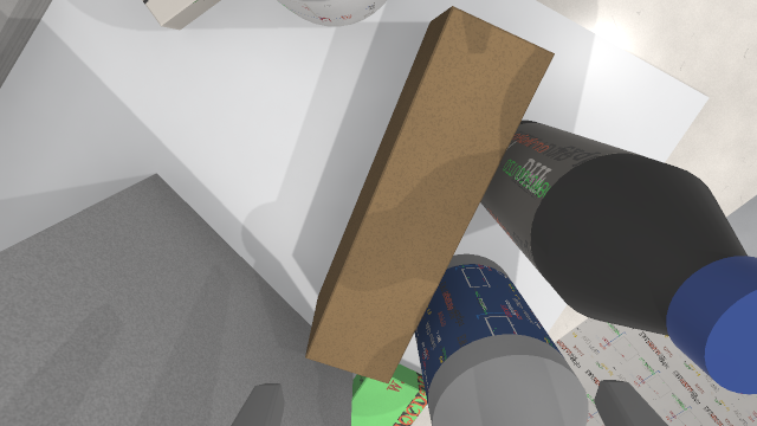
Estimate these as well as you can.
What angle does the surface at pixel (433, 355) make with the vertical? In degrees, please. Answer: 0
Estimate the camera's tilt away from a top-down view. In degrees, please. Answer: 19
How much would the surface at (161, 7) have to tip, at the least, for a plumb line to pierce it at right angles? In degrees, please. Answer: 0
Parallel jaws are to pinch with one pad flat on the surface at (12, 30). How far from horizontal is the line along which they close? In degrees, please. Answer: 0
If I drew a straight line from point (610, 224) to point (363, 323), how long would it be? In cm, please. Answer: 12.8
